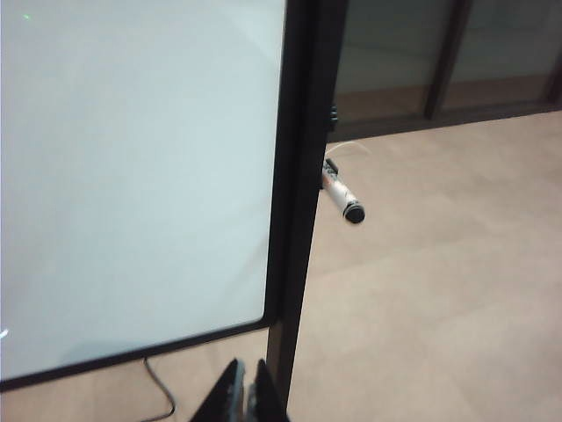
the marker pen near (342, 199) depth = 30.2 centimetres.
the spot at (424, 353) compared to the whiteboard near (133, 176), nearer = The whiteboard near (133, 176).
the dark post near (299, 176) distance from viewpoint = 31.5 centimetres.
nearer of the spot at (238, 305) and the spot at (384, 127) = The spot at (238, 305).
nearer of the spot at (441, 273) and the spot at (223, 309) = The spot at (223, 309).
camera depth of the spot at (207, 362) = 113.0 centimetres.
the spot at (264, 101) distance to camera = 28.4 centimetres.
